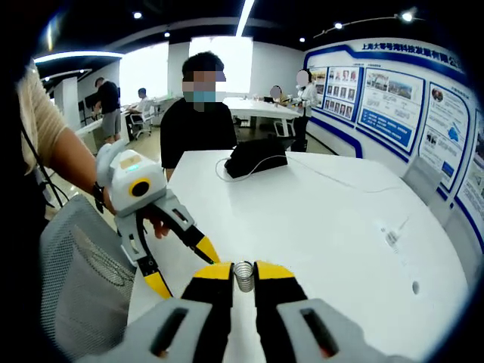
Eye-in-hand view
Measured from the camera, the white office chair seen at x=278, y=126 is 2077 mm away.
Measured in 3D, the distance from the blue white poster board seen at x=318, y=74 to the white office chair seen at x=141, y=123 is 4357 mm.
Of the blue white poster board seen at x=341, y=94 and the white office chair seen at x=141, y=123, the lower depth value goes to the blue white poster board.
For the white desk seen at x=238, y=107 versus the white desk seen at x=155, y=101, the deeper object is the white desk seen at x=155, y=101.
